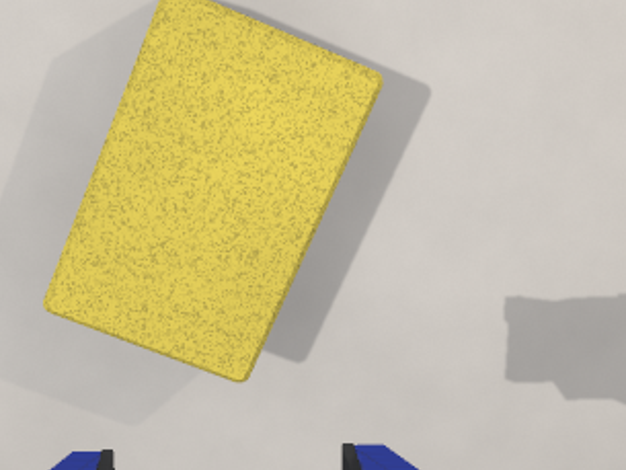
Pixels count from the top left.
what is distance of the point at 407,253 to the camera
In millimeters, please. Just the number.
289
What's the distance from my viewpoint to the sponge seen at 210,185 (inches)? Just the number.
9.3
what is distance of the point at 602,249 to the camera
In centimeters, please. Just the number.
29.7
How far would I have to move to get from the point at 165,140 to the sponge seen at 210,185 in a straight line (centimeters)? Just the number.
1.9
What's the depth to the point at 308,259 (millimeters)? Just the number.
285
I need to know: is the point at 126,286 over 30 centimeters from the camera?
Nope.
